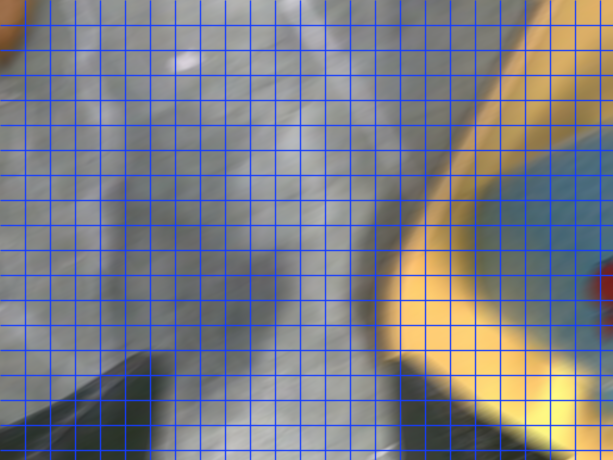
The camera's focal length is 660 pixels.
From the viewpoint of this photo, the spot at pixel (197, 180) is 16.9cm away.
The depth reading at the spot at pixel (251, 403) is 17.5cm.
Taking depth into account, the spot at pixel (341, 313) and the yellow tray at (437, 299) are 3.0cm apart.
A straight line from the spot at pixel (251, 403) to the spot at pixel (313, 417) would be 1.9cm long.
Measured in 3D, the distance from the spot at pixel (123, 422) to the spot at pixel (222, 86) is 9.2cm.
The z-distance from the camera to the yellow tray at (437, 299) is 19.3cm.
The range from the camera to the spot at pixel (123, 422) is 11.4cm.
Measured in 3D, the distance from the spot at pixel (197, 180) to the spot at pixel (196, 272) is 2.4cm.
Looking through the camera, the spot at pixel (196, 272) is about 16.9cm away.
